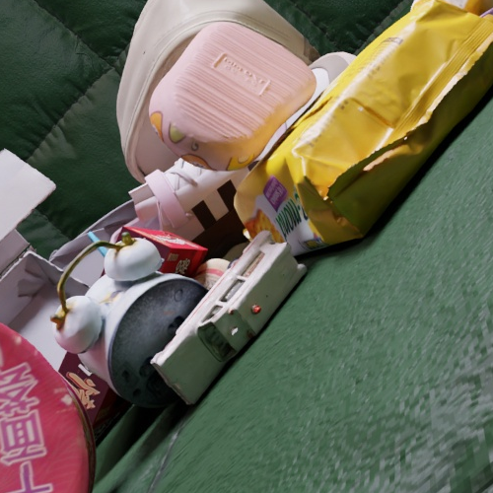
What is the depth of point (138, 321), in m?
0.654
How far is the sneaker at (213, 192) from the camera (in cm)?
80.2
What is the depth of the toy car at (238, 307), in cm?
54.4
